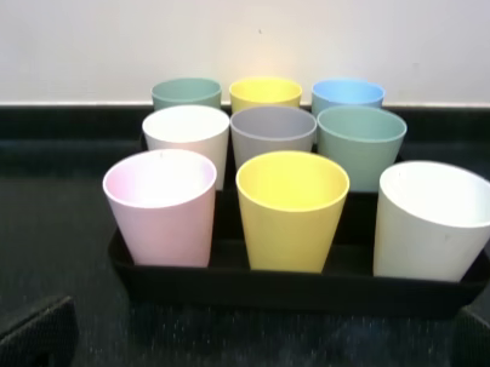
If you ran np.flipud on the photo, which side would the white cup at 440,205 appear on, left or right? Right.
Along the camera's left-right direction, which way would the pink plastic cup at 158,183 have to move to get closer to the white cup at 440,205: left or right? Right.
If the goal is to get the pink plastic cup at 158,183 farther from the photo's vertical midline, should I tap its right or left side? Right.
